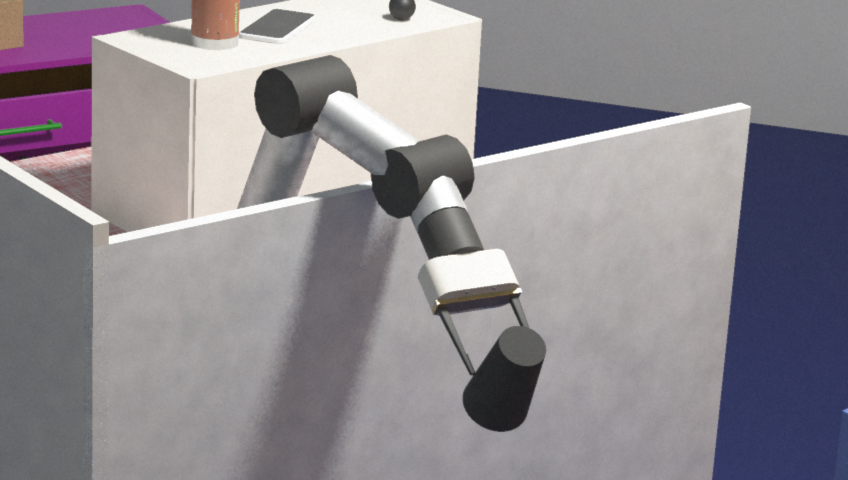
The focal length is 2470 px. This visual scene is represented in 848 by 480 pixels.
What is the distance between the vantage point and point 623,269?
3.232 meters

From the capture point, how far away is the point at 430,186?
9.302 ft

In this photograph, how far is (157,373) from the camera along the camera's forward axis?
2.807m

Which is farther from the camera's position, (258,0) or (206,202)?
(258,0)

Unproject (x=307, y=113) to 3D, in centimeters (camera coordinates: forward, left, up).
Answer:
(283.9, 13.4, 14.5)

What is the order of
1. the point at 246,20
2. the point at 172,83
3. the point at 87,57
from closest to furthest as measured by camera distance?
the point at 172,83 → the point at 246,20 → the point at 87,57

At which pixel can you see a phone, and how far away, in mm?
(277, 26), 3487 mm

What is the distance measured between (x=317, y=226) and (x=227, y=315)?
15.0 centimetres

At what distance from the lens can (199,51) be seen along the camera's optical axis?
3.384 meters

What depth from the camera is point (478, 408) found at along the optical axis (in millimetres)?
2738

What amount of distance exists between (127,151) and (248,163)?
0.574 ft

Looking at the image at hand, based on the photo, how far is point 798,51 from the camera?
6388 mm

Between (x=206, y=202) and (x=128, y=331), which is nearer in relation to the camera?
(x=128, y=331)

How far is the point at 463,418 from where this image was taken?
10.291 feet

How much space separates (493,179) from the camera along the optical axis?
9.957 feet

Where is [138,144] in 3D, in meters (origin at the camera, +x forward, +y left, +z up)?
(3.390, 0.392, 0.131)

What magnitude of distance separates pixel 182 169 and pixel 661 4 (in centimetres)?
330.0

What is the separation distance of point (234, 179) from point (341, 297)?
47.9cm
